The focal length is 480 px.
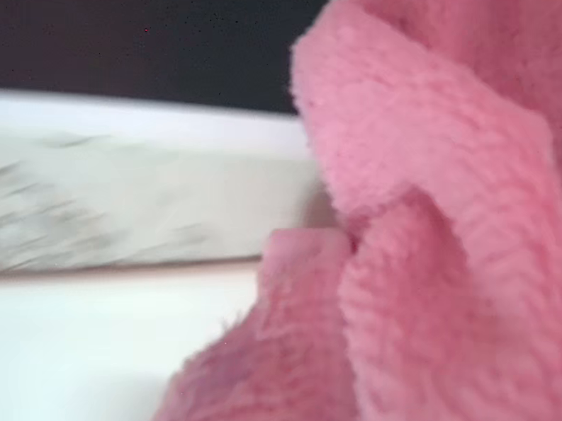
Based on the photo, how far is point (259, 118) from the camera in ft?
0.373

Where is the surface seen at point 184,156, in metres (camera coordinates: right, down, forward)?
(-0.021, -0.012, 0.122)

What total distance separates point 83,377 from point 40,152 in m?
0.054

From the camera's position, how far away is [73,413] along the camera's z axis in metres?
0.139

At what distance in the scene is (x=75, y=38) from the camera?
128 millimetres

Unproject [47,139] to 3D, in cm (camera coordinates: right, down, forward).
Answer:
(-5.6, -1.7, 13.5)

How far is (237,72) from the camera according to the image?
0.114 meters

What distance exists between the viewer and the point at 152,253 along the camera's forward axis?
0.128 m

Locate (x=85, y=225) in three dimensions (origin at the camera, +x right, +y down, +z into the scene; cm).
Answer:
(-4.6, 0.3, 13.4)

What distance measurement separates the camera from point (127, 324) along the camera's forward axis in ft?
0.432

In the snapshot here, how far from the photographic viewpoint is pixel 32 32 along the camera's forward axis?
13.2 cm

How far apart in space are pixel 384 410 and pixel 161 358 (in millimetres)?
86

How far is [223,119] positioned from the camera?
0.383ft

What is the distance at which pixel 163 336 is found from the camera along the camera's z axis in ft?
0.422
